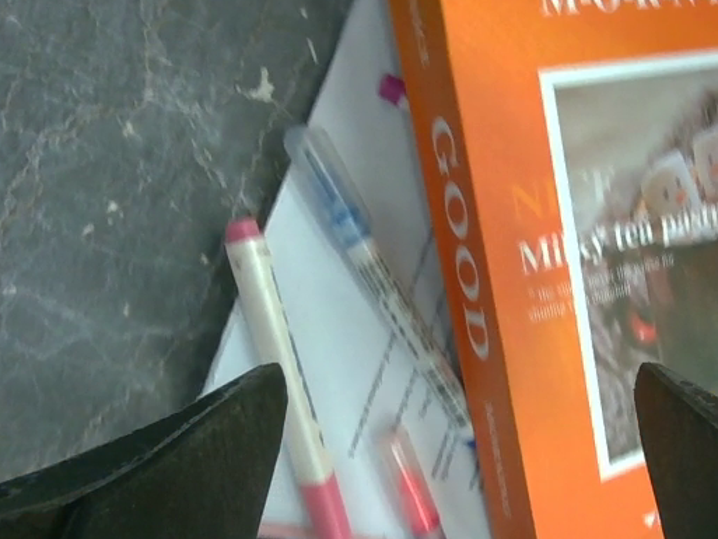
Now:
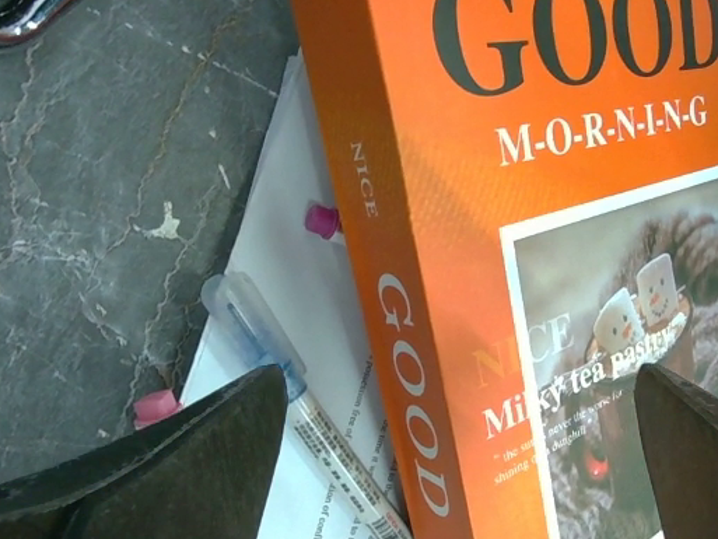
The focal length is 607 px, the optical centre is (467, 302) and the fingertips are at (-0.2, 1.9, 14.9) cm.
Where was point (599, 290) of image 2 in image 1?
[648, 149]
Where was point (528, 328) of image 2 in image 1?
[568, 172]
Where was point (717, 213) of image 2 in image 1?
out of view
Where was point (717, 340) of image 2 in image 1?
out of view
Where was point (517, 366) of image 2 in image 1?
[555, 207]
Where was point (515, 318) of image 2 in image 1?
[554, 160]
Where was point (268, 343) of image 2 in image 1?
[337, 186]
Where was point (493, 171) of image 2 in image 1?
[534, 17]
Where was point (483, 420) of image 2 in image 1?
[519, 256]
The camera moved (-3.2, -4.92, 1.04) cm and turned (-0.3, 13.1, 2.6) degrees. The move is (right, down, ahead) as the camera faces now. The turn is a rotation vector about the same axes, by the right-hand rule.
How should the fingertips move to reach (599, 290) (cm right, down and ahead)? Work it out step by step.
Same point in image 1: (648, 149)
Lens distortion: small
Without the rotation = (648, 149) rotated by (0.3, -13.1, -2.6) degrees = (498, 147)
Disparity in y = 147 - 290 = -143 px
Pixels from centre = 147 - 302 = -155 px
Depth = (focal length * move down - pixels from centre * move ahead) / disparity = (607 * (-4.92) - (-155) * 1.04) / (-143) = (-2986.44 - (-161.2)) / (-143) = -2825.24 / (-143) = 19.8 cm
Right of the camera = (x - centre x) * depth / focal length = (599 - 467) * 19.8 / 607 = 4.3 cm
Down from the camera = (y - centre y) * depth / focal length = (290 - 302) * 19.8 / 607 = -0.4 cm
From the fingertips = (right, down, depth) - fingertips = (4.3, -0.4, 19.8) - (-0.2, 1.9, 14.9) = (4.5, -2.3, 4.9) cm
If I closed now, would that point be between the fingertips? no
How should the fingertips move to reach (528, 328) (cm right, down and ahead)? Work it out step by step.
Same point in image 1: (568, 172)
Lens distortion: small
Without the rotation = (568, 172) rotated by (0.3, -13.1, -2.6) degrees = (422, 169)
Disparity in y = 169 - 328 = -159 px
Pixels from centre = 169 - 302 = -133 px
Depth = (focal length * move down - pixels from centre * move ahead) / disparity = (607 * (-4.92) - (-133) * 1.04) / (-159) = (-2986.44 - (-138.32)) / (-159) = -2848.12 / (-159) = 17.9 cm
Right of the camera = (x - centre x) * depth / focal length = (528 - 467) * 17.9 / 607 = 1.8 cm
Down from the camera = (y - centre y) * depth / focal length = (328 - 302) * 17.9 / 607 = 0.8 cm
From the fingertips = (right, down, depth) - fingertips = (1.8, 0.8, 17.9) - (-0.2, 1.9, 14.9) = (2.0, -1.1, 3.0) cm
If I closed now, would that point be between the fingertips? no
